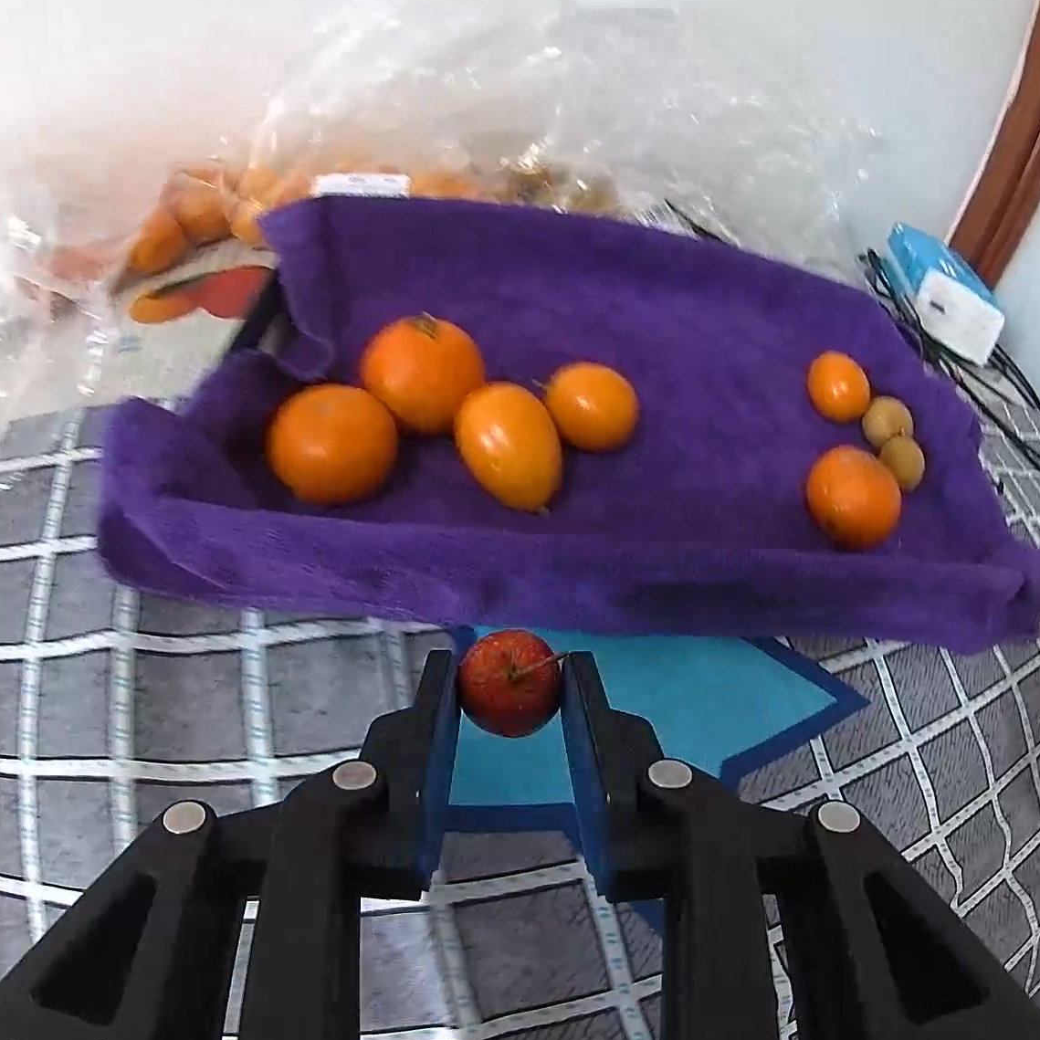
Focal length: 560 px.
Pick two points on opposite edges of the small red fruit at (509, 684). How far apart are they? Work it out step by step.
Real size ≈ 2.3 cm
Endpoints: (509, 630), (509, 736)
Size in the image = 736 - 630 = 106 px
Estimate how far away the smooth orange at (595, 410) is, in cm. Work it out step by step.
Real size ≈ 3.4 cm
Endpoints: (572, 364), (616, 449)
Size in the image = √((616 - 572)² + (449 - 364)²) = 96 px
Depth = focal length × real size / size in the image = 560 × 3.4 / 96 = 19.8 cm
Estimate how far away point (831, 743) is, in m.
0.156
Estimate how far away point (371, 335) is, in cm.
22.6
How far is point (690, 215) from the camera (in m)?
0.287
